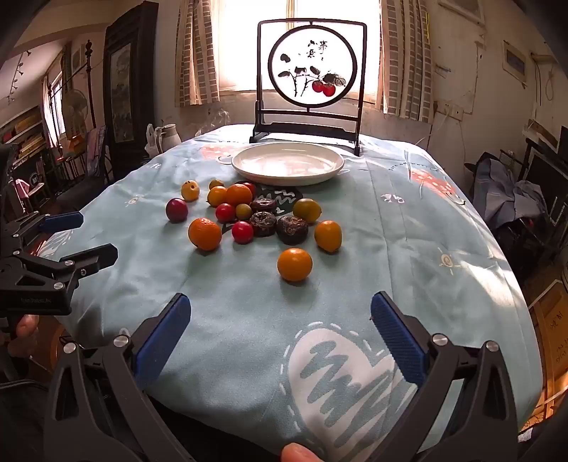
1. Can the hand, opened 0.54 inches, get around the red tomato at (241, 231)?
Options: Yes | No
No
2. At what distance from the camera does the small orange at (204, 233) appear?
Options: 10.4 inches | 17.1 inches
10.4 inches
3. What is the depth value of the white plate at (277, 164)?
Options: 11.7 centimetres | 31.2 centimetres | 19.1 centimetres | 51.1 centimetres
51.1 centimetres
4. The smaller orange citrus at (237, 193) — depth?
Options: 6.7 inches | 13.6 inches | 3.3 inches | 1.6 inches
13.6 inches
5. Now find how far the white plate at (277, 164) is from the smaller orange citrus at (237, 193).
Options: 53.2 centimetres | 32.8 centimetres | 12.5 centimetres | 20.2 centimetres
20.2 centimetres
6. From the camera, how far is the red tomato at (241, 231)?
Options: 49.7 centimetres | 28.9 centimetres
28.9 centimetres
